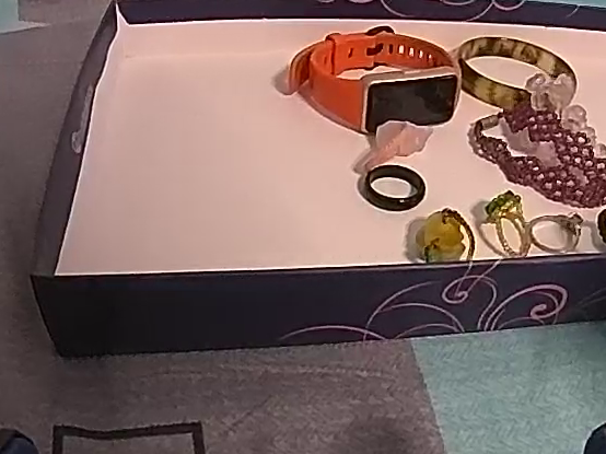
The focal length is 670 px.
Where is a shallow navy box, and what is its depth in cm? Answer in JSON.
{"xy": [204, 214], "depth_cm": 22.9}
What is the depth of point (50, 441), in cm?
16.3
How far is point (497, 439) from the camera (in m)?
0.172
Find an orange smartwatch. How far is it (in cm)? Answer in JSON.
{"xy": [416, 81], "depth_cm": 25.9}
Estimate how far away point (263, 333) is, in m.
0.184
